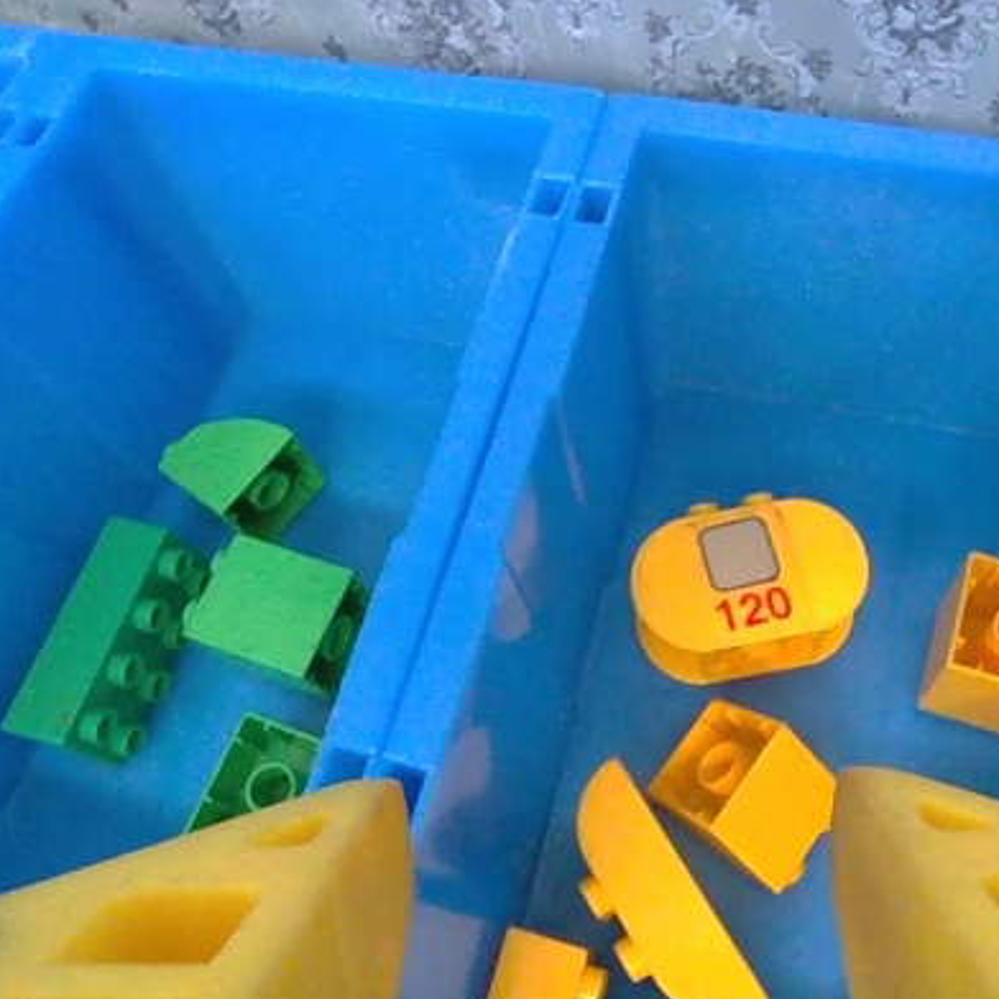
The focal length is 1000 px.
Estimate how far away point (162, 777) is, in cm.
28.4
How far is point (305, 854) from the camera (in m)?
0.075
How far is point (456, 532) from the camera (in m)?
0.195
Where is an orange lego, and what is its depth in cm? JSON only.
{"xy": [742, 777], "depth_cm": 24.9}
